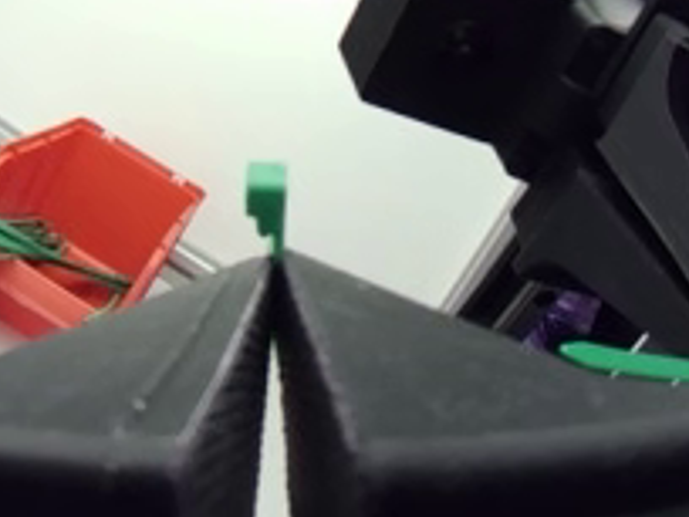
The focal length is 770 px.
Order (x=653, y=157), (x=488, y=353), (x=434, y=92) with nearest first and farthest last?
(x=488, y=353), (x=653, y=157), (x=434, y=92)

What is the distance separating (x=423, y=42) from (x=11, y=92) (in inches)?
29.52

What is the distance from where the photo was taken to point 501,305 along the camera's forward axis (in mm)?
224

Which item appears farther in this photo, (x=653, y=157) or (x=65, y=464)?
(x=653, y=157)

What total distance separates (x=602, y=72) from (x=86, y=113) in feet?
2.388

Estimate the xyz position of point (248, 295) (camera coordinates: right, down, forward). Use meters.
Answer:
(-0.011, 0.004, 0.089)

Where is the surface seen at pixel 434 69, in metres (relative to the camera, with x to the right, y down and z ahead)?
(0.023, -0.046, 0.186)

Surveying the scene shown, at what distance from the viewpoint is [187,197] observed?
69.8cm

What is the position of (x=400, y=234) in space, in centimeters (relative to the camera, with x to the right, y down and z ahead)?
(6.0, -2.5, 83.4)

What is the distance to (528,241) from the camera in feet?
0.609

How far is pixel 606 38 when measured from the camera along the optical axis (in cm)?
17.4

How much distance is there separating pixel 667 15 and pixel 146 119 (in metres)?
0.712

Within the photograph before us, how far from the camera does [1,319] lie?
540 mm

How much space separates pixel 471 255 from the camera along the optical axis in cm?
83.9

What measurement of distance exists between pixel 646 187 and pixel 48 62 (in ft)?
2.544

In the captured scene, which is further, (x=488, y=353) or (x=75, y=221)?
(x=75, y=221)

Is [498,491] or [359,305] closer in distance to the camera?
[498,491]

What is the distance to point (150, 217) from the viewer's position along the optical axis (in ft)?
2.307

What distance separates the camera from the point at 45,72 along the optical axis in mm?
794

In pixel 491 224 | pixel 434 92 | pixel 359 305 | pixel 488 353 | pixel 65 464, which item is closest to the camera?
pixel 65 464

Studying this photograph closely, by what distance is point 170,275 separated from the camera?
791 millimetres

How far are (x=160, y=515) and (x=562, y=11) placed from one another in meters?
0.172

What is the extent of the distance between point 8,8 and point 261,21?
297mm
